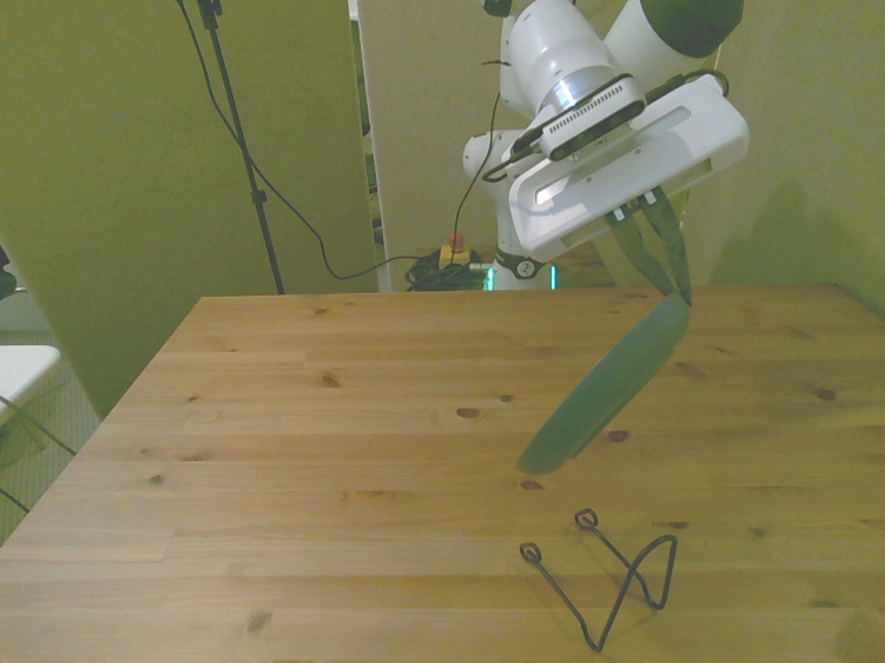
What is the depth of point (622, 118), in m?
0.462
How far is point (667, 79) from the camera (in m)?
0.505
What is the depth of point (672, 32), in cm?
46.9
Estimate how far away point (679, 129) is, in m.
0.430
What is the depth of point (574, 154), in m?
0.470
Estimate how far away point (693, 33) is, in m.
0.466
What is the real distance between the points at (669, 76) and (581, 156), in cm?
13.1
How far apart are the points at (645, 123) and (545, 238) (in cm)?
12.4
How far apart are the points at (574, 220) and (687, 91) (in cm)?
13.4
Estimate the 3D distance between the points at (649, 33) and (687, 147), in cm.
13.6
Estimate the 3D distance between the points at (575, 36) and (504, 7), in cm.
40.3
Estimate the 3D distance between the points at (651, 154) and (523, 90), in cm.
15.4
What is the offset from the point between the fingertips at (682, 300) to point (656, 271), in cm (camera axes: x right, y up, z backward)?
-1.8, 2.3, -0.5
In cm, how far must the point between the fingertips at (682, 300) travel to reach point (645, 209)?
8.2
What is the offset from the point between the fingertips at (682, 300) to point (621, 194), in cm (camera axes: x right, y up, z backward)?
-3.7, 9.0, -2.9
